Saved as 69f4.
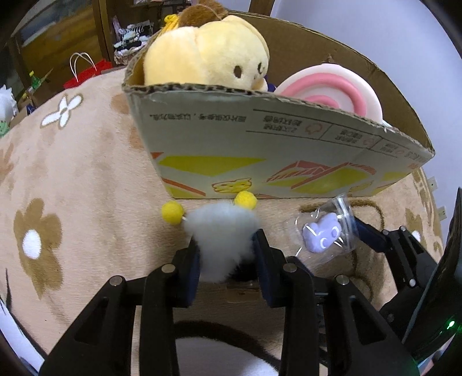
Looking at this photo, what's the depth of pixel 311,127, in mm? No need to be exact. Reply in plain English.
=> Close to 66 mm.
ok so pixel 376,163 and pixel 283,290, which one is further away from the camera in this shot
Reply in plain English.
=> I'd go with pixel 376,163.
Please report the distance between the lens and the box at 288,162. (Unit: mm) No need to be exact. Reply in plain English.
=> Maybe 95 mm.
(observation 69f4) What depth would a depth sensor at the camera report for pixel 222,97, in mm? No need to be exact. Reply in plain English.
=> The camera is 52 mm from pixel 222,97.
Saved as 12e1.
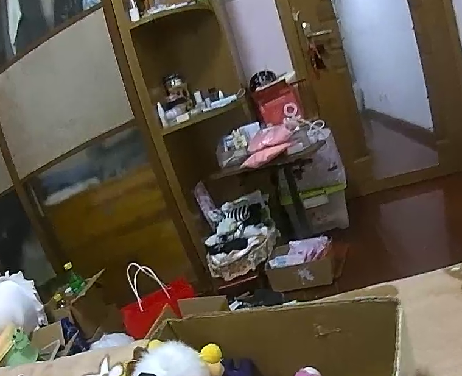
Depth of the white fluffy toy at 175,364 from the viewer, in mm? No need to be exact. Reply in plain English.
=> Somewhere near 252 mm.
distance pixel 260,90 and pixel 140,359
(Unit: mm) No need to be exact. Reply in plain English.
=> Looks like 1588 mm.
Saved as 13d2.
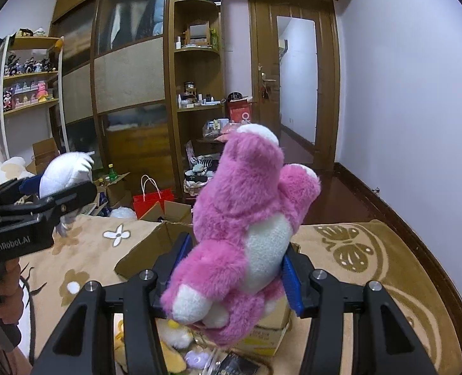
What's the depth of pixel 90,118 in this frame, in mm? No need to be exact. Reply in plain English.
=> The depth is 1302 mm.
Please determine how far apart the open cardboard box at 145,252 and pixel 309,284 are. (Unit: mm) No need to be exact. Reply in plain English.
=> approx 301 mm
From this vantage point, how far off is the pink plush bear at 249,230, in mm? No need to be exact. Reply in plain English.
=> 83 mm from the camera.
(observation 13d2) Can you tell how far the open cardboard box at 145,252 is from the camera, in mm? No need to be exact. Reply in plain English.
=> It's about 302 mm away.
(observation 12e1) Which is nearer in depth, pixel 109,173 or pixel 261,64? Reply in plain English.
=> It's pixel 109,173.
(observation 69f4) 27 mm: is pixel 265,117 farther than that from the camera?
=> yes
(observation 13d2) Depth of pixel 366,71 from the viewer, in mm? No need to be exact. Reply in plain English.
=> The camera is 1152 mm from pixel 366,71.
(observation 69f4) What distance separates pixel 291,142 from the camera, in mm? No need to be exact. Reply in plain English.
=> Estimated at 77 mm.
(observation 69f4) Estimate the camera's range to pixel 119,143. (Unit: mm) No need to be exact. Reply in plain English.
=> The camera is 160 mm from pixel 119,143.
